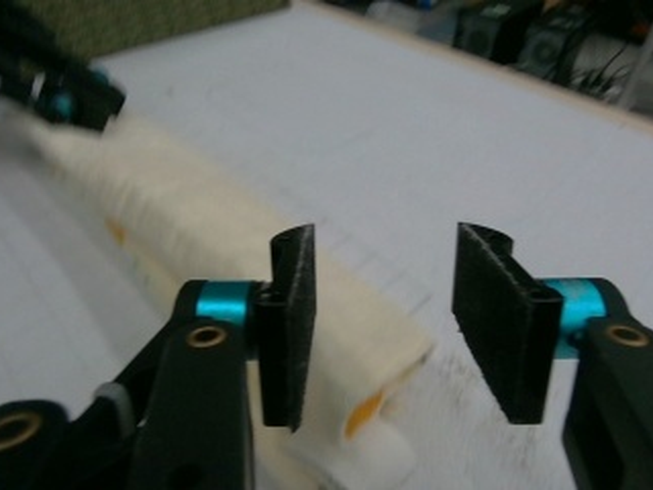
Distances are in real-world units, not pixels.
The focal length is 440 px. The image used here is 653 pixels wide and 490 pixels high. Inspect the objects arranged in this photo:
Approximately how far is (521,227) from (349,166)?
119mm

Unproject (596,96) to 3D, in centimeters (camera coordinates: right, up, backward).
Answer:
(113.0, 61.9, -180.5)

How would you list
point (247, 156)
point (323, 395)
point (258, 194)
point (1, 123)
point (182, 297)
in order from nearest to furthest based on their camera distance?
1. point (182, 297)
2. point (323, 395)
3. point (258, 194)
4. point (247, 156)
5. point (1, 123)

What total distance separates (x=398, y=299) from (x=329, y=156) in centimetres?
13.6

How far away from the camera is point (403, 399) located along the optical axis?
18.5 cm

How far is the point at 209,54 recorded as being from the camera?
0.450 metres

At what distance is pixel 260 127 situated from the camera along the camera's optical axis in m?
0.345

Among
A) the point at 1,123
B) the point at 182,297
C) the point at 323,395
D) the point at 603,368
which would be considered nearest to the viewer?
the point at 603,368

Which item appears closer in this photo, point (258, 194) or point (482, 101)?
point (258, 194)

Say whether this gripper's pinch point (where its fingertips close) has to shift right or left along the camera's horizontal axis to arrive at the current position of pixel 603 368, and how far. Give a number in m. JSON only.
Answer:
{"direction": "right", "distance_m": 0.027}

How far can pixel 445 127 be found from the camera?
0.349 metres

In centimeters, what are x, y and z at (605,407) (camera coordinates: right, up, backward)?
(3.9, -2.3, -6.1)

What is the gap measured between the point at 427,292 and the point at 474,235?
137 mm

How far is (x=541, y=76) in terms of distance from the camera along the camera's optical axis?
156.0cm

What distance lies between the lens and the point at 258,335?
0.251 ft

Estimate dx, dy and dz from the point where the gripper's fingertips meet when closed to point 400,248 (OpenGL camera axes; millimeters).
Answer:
(30, 7, -139)

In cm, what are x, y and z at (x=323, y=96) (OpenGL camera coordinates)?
(-0.2, 12.9, -38.5)

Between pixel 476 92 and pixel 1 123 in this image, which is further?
pixel 476 92

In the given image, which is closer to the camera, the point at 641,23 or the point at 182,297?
the point at 182,297

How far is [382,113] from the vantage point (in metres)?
0.364

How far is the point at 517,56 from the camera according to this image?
1607mm

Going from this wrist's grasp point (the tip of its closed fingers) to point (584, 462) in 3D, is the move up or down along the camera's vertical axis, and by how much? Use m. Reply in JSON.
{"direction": "down", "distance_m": 0.026}

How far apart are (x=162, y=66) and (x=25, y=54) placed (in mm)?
142

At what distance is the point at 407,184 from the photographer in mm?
293

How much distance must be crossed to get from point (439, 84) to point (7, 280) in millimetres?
363

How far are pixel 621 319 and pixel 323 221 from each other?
0.665ft

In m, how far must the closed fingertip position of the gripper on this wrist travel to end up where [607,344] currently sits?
0.056
